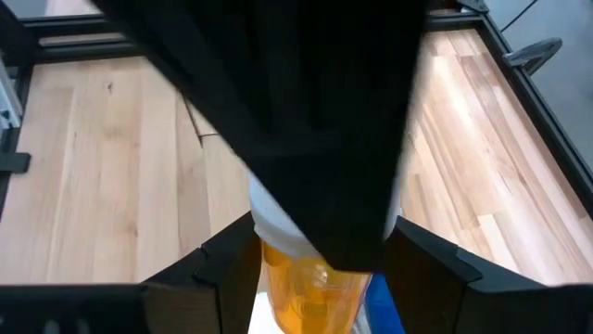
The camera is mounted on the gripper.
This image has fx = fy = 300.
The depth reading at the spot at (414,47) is 0.036 m.
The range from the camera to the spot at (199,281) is 0.059 m.
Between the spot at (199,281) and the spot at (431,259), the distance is 0.052 m.
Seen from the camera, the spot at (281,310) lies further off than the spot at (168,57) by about 0.061 m.
